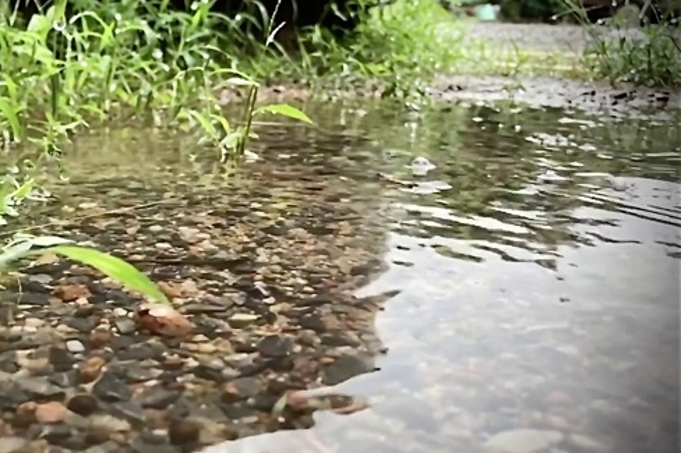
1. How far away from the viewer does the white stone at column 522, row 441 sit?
I'd say 77.9 centimeters.
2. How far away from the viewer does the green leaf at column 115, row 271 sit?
I'd say 79.7 centimeters.
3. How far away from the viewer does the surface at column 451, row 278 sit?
I'd say 90.8 centimeters.
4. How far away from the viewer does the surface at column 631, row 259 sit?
I'd say 92.4 centimeters.
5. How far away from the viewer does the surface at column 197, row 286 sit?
I'd say 90.5 centimeters.
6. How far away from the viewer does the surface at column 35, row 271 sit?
I'd say 92.0 centimeters.
